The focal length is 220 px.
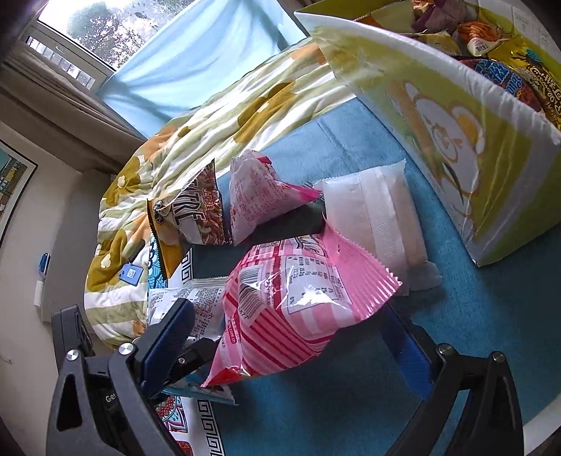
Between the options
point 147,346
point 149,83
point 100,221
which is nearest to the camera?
point 147,346

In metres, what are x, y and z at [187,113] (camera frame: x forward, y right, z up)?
(1.053, -0.524, 0.650)

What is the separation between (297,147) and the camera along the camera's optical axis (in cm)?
24.7

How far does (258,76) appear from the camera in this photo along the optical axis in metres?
0.755

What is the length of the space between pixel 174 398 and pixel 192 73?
1501mm

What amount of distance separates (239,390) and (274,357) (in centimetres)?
11.6

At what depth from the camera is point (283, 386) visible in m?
0.149

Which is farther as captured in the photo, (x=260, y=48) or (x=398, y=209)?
(x=260, y=48)

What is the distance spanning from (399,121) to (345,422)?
229mm

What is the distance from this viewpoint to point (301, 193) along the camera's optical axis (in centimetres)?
17.9

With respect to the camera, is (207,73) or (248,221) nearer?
(248,221)

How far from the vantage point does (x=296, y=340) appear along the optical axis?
3.72 inches

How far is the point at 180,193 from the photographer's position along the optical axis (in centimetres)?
22.2

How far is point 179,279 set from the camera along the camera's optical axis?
10.75 inches

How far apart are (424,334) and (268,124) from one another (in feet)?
2.046

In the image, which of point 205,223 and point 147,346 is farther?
point 205,223

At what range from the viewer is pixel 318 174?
217 millimetres

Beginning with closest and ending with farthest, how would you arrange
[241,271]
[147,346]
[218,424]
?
1. [147,346]
2. [241,271]
3. [218,424]

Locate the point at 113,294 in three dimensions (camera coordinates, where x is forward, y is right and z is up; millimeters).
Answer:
(676, -679, -257)

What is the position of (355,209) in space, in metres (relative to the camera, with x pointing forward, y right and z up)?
(0.145, 0.051, 0.013)

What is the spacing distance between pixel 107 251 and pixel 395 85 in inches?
44.17

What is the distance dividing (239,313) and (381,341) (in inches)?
3.98

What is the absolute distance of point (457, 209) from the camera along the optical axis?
4.16 inches
